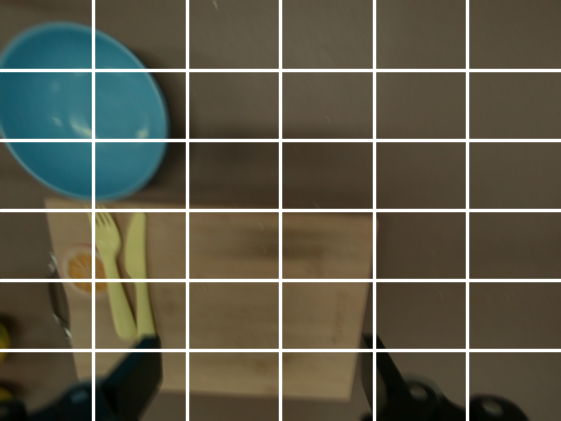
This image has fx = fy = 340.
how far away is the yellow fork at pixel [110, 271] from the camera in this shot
The depth is 13.6 inches.
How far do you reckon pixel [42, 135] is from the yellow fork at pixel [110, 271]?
Best guess: 5.6 inches.
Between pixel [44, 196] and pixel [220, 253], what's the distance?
7.4 inches or so.
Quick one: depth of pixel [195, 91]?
Close to 12.2 inches.
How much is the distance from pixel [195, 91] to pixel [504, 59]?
Somewhere around 11.0 inches.
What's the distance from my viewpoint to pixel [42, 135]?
About 11.5 inches from the camera.
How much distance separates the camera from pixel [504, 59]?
That's 11.8 inches.
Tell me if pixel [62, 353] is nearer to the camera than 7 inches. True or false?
False
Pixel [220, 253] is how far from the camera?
The camera is 13.7 inches from pixel [220, 253].
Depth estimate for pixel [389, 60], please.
Approximately 11.8 inches.
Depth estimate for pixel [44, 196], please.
Estimated at 13.5 inches.
